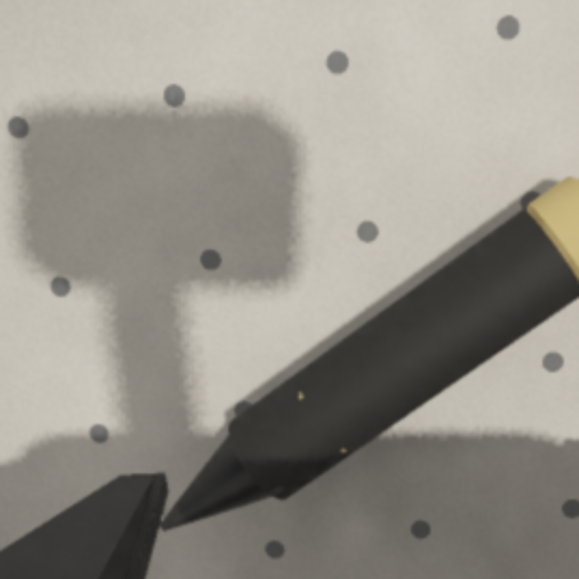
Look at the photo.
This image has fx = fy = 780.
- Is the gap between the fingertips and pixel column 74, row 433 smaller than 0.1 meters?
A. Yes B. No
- A
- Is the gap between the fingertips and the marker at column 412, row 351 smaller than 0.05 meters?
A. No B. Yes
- B
